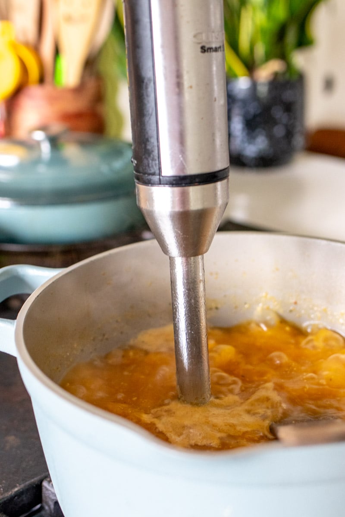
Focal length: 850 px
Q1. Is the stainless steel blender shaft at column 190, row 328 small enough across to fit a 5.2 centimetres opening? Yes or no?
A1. Yes.

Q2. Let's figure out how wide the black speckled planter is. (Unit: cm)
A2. 14 centimetres.

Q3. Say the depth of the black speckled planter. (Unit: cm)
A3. 132 centimetres.

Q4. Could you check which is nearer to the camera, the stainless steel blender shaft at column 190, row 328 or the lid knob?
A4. The stainless steel blender shaft.

